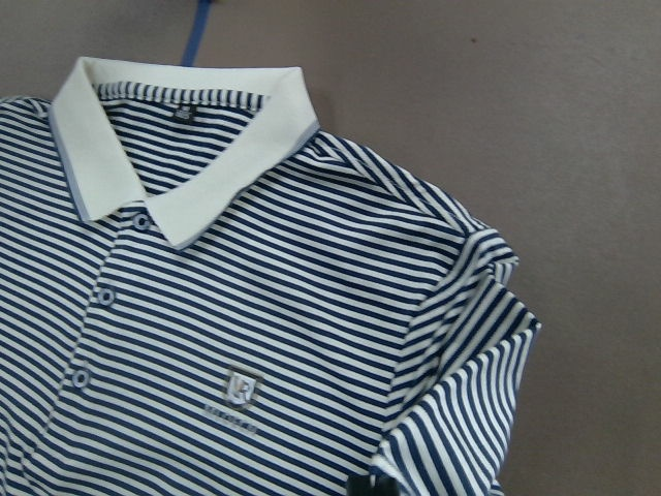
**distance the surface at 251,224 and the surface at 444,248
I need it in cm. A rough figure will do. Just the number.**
11

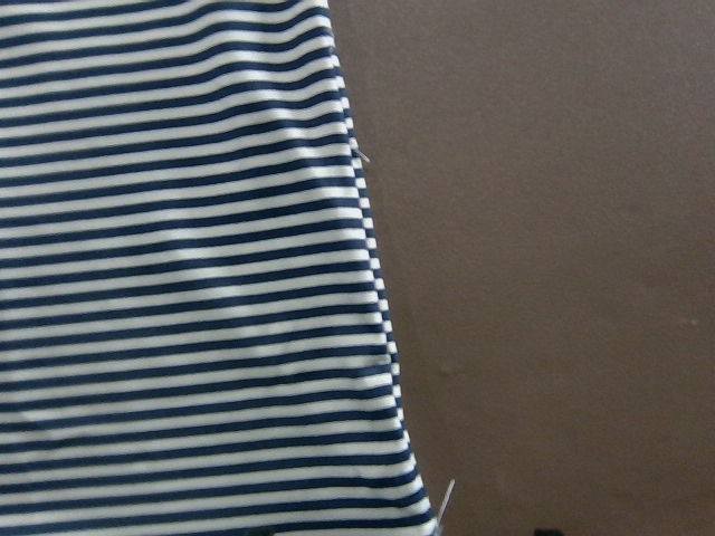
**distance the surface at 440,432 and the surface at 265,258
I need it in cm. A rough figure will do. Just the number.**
7

